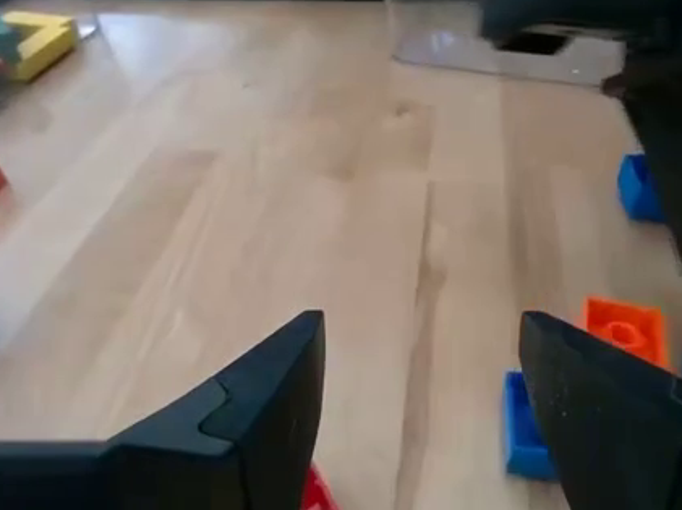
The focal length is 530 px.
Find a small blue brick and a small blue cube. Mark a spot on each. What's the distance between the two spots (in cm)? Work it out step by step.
Small blue brick: pixel (637, 195), depth ≈ 28.2 cm
Small blue cube: pixel (530, 463), depth ≈ 18.4 cm
Gap in the image plane ≈ 13.7 cm
Depth gap = 28.2 - 18.4 = 9.8 cm
Straight-line distance = sqrt(gap in the image plane^2 + depth gap^2) = sqrt(13.7^2 + 9.8^2) = 16.8 cm
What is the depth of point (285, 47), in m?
0.468
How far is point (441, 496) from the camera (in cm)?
18.9
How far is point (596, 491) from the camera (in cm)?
7.5
